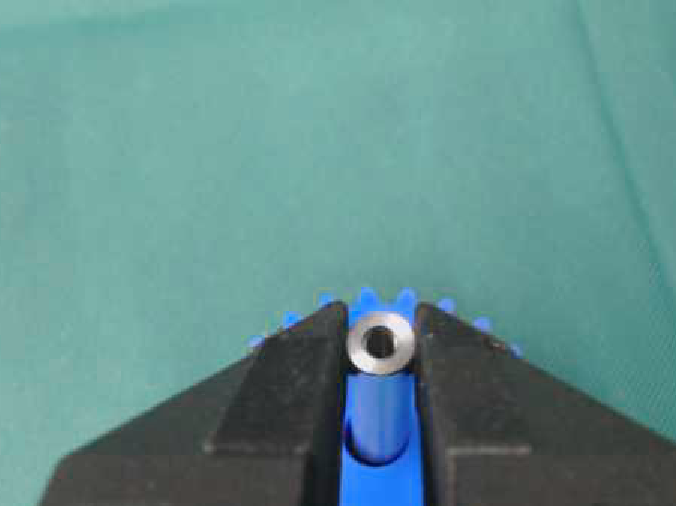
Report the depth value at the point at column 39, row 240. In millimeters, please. 279 mm
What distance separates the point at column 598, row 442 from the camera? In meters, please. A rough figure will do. 0.10 m
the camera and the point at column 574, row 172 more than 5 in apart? yes
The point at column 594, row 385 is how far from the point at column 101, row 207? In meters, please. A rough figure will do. 0.15 m
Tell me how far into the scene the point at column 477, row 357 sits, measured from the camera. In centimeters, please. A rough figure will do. 12 cm
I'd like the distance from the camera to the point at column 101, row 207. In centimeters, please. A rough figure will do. 28 cm
